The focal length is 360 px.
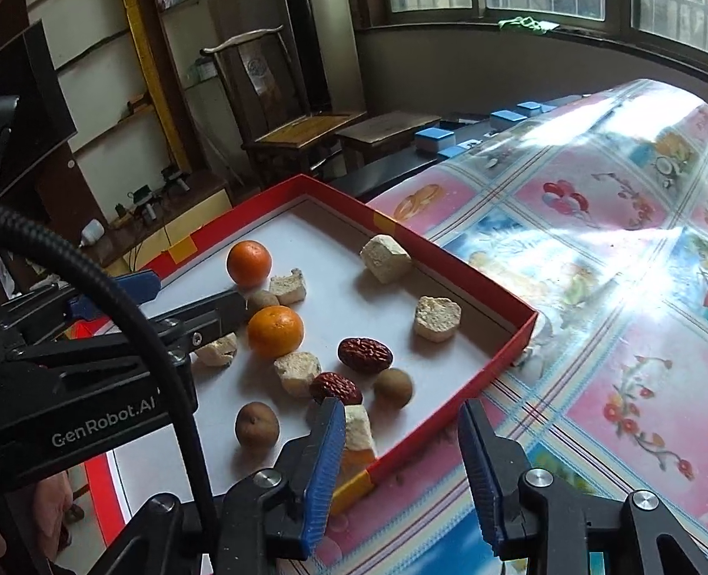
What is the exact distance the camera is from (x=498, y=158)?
1.048ft

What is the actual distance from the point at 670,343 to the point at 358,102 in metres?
1.949

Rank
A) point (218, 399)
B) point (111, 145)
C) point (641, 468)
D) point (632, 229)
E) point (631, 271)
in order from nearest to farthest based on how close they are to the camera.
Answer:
point (641, 468), point (218, 399), point (631, 271), point (632, 229), point (111, 145)

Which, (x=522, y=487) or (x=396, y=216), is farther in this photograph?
(x=396, y=216)

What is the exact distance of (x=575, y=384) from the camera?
17.3cm

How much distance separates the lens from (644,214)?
0.261m

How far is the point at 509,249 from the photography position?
26.6 cm

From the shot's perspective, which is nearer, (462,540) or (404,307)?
(462,540)

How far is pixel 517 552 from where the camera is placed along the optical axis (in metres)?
0.055

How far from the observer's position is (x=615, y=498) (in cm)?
12.1

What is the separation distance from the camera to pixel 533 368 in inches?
7.42

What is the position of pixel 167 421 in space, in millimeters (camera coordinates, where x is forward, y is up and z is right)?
(94, -39, -57)

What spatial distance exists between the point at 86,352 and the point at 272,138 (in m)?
1.570

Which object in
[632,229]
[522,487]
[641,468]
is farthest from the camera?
[632,229]

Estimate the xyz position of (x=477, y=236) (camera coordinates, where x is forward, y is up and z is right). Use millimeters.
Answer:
(282, 43, 99)

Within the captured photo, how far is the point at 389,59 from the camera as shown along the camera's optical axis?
161.3 centimetres

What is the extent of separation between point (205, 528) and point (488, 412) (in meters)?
0.156

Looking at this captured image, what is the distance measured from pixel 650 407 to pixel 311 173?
1.389 metres

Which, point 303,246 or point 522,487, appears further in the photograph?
point 303,246

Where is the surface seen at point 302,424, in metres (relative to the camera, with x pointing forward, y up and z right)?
(0.183, -0.072, -0.029)

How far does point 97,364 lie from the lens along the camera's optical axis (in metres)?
0.084

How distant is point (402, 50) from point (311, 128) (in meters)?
0.645

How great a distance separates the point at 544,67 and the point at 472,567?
1.498 metres
